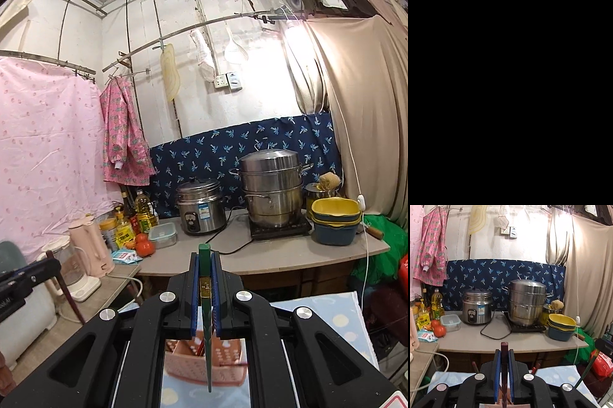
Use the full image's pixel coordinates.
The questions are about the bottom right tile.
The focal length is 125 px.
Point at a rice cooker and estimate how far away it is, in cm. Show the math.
Pixel: (477, 307)
Edges: (462, 306), (491, 307)
Apparent size = sqrt((491 - 462)^2 + (307 - 306)^2) = 29 px
True size ≈ 22.0 cm
Depth = focal length * true size / apparent size = 125 * 22.0 / 29 = 94.8 cm
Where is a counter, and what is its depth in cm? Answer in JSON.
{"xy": [524, 342], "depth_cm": 80.3}
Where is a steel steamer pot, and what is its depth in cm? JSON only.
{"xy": [527, 302], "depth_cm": 84.0}
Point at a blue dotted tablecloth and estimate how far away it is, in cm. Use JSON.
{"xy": [556, 375], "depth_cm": 56.7}
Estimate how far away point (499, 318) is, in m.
1.14
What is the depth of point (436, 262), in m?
0.86
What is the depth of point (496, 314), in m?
1.24
